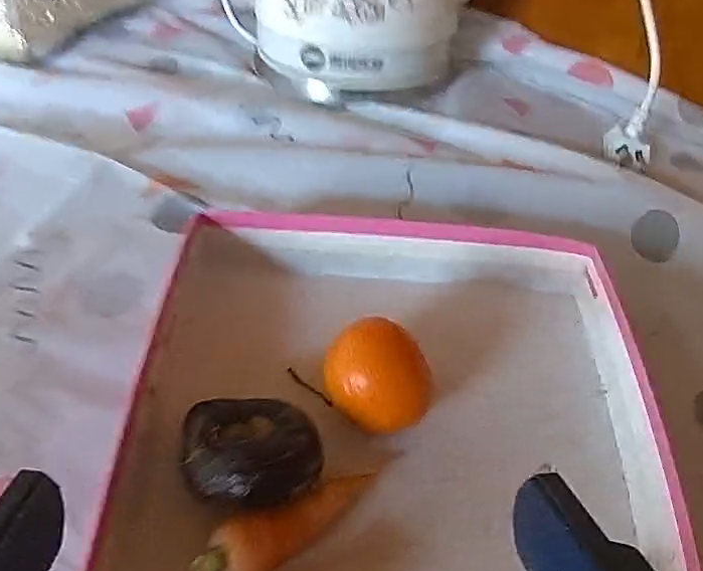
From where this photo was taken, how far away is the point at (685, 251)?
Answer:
About 32.1 centimetres.
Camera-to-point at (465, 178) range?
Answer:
About 33.2 centimetres.
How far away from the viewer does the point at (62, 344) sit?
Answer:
About 24.4 centimetres.
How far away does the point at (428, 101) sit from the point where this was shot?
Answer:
About 42.9 centimetres.
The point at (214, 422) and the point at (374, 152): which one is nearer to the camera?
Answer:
The point at (214, 422).
